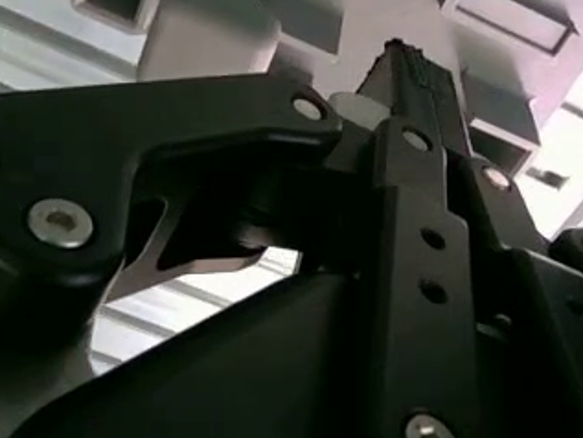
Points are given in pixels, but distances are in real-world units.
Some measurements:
(1) Please estimate how far the spot at pixel (179,365) lies from the spot at pixel (166,225).
Solution: 0.040 m
(2) What's the camera's distance to the spot at pixel (15,107)?
Solution: 0.090 m
(3) Please tell me the depth of the spot at pixel (81,396) as seen from the camera.
Solution: 0.067 m
